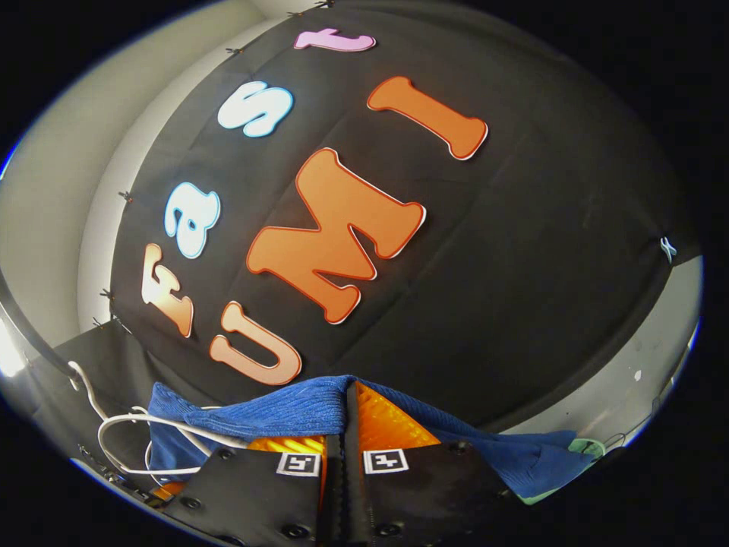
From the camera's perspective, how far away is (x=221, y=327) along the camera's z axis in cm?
62.6

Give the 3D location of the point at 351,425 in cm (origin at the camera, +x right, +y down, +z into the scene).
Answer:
(-0.3, 7.8, 9.1)

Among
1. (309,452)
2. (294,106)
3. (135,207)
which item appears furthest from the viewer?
(135,207)

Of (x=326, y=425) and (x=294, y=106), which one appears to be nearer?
(x=326, y=425)

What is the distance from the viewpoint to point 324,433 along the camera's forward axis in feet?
0.27

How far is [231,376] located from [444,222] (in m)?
0.79

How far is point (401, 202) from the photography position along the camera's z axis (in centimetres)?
50.5

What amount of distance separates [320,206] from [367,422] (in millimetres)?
508

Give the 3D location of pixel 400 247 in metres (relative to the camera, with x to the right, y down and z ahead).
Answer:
(0.080, -0.065, 0.526)

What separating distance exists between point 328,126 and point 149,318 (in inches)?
37.06

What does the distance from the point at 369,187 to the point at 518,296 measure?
477mm

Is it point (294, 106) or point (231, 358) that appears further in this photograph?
point (231, 358)

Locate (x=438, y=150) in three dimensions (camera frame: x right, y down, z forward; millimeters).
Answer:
(175, -312, 468)

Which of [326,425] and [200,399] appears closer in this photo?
[326,425]

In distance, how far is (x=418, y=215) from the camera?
0.51 meters

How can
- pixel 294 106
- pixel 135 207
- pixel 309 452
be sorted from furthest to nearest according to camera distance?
pixel 135 207 → pixel 294 106 → pixel 309 452

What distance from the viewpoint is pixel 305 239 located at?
1.788 ft

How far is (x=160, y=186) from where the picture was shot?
567mm

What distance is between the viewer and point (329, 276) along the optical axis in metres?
0.56

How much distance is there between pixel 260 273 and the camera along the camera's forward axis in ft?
1.90

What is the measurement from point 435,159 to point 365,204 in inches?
7.92

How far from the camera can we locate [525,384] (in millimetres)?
641

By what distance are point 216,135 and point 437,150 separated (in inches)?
24.27
